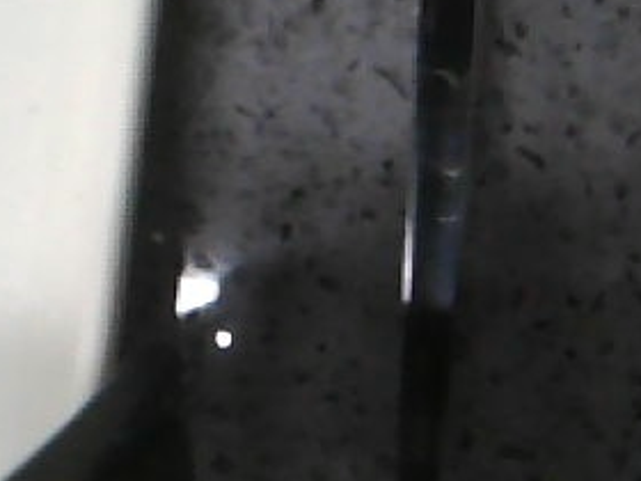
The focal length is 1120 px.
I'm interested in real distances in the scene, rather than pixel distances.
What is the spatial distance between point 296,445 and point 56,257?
37 mm

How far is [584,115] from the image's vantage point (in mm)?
133

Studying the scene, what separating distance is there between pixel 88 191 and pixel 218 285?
0.019m

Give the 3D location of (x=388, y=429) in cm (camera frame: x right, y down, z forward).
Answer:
(0.8, 2.3, 14.2)

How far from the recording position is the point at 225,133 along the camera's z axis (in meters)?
0.139

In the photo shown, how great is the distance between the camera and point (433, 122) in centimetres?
13.5

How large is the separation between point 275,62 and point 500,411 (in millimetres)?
50

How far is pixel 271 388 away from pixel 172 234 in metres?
0.022

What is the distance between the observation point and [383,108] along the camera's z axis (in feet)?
0.446

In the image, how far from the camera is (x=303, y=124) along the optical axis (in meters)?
0.137

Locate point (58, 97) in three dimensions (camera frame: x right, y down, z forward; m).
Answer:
(-0.032, -0.017, 0.139)

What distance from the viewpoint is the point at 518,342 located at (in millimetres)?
138

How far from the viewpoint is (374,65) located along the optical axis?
0.135 m

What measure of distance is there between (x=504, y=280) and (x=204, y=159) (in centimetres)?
4.0

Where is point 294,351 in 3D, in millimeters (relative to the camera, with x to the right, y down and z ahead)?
(-3, 13, 142)

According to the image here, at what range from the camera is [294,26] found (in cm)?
13.6

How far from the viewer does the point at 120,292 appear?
0.143 m
